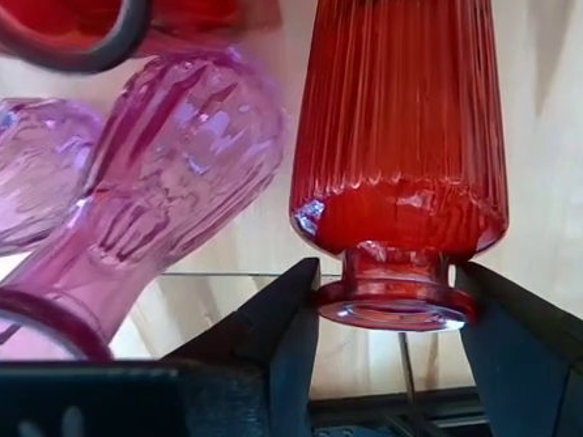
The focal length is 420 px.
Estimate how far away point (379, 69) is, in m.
0.099
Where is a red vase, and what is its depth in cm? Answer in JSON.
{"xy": [398, 203], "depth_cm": 8.9}
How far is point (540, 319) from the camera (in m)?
0.072
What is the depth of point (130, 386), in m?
0.034
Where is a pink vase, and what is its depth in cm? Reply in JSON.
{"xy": [15, 148], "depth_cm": 16.1}
